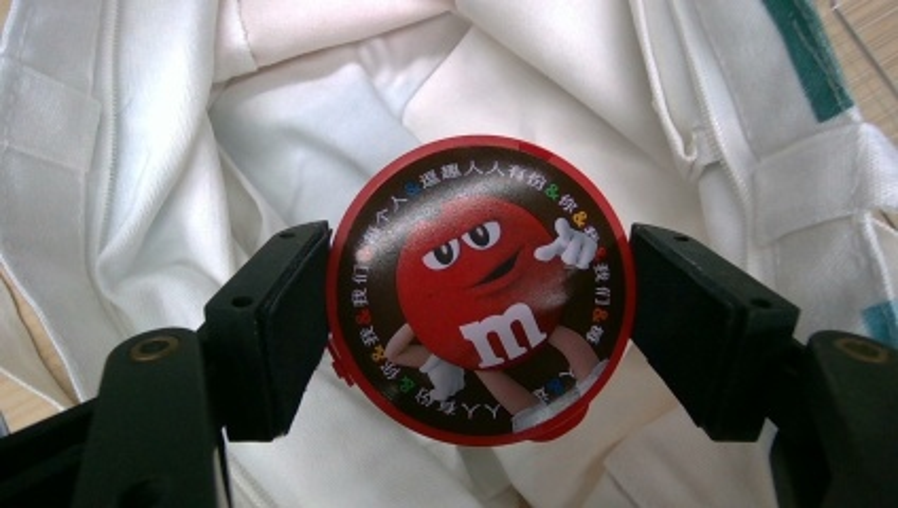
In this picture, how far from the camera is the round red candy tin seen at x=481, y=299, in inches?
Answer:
That's 3.4 in.
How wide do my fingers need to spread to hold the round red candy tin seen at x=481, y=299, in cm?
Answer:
That'd be about 5.8 cm.
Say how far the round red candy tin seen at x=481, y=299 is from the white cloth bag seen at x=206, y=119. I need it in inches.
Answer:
roughly 5.7 in
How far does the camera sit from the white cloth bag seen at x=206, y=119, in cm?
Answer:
I'd say 17.4 cm.
